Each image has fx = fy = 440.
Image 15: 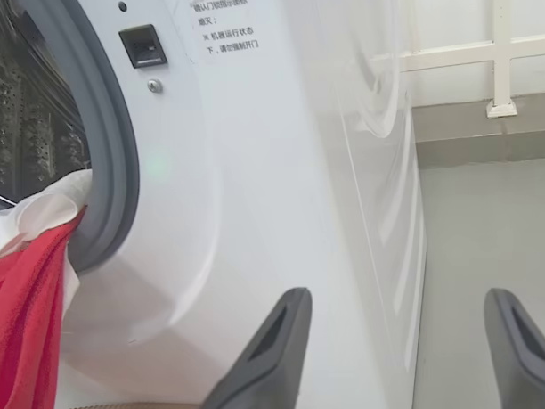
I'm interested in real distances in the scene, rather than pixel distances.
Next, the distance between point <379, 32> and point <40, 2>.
Approximately 30.1 centimetres.

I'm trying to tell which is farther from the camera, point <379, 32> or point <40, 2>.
I'd go with point <379, 32>.

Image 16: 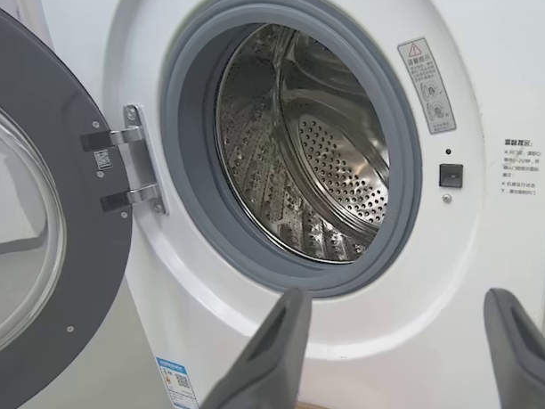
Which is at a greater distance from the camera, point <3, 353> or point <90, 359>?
It's point <90, 359>.

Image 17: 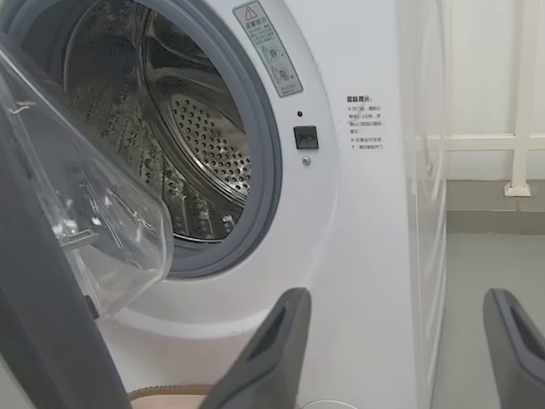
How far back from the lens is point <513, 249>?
About 104.0 centimetres.

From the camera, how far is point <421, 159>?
It's roughly 46.0 centimetres from the lens.

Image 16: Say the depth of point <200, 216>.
It's 60.8 centimetres away.

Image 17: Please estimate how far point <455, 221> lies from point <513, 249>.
Around 18.3 centimetres.

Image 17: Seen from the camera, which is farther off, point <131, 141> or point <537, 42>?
Point <537, 42> is more distant.

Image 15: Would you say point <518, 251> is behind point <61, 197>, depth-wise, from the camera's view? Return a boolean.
true

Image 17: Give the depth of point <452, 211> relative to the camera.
Somewhere near 115.9 centimetres.

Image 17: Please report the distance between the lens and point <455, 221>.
Roughly 116.6 centimetres from the viewpoint.

